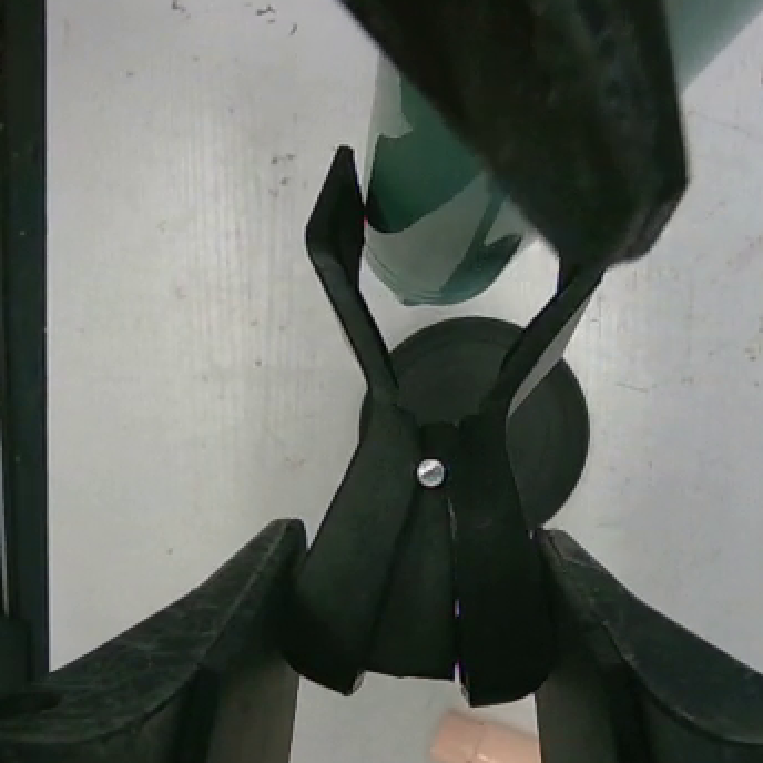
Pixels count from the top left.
**Question:** Determine the left-right offset of the black round disc at x=446, y=364 from the fingertips. I need it in cm.
**Answer:** Right by 0.9 cm.

**Question:** Please estimate how far the black round disc at x=446, y=364 lies ahead of the gripper tips along its pointing axis. I need it in cm.
**Answer:** 21.1 cm.

